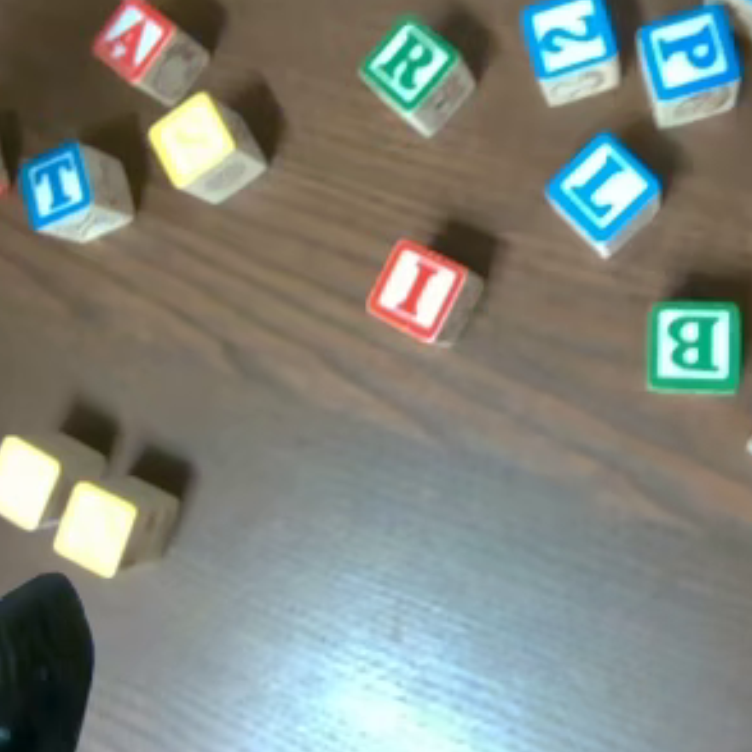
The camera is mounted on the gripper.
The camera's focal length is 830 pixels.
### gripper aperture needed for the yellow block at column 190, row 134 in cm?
3.1 centimeters.

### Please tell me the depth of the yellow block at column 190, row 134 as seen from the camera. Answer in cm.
33.4 centimeters.

